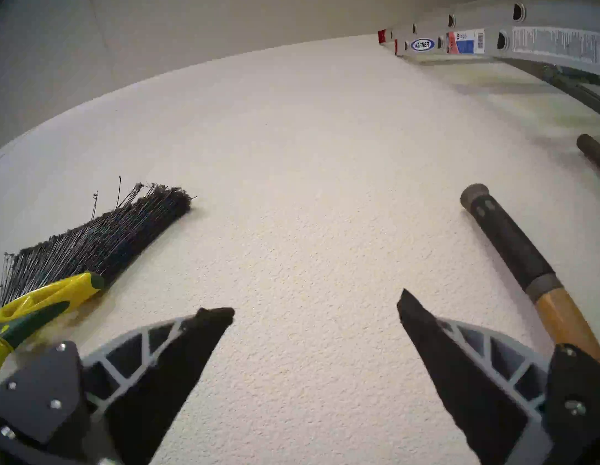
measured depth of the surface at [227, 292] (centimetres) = 32.5
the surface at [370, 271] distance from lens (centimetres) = 31.2
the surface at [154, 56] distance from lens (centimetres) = 174.0
